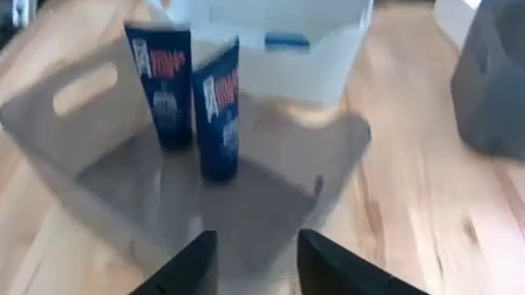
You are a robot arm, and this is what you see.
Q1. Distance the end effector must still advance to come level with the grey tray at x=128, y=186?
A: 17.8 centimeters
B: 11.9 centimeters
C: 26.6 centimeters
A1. A

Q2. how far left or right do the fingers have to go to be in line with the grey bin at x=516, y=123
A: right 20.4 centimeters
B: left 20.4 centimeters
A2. A

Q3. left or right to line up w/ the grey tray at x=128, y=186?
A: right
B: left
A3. B

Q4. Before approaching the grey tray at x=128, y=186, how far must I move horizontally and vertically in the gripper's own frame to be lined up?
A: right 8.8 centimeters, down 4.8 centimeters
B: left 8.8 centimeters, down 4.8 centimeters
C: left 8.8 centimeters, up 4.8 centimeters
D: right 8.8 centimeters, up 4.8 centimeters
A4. B

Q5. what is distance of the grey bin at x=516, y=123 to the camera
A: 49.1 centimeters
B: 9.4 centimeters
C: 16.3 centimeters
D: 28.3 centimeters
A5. D

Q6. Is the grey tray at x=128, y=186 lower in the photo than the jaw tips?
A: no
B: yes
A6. A

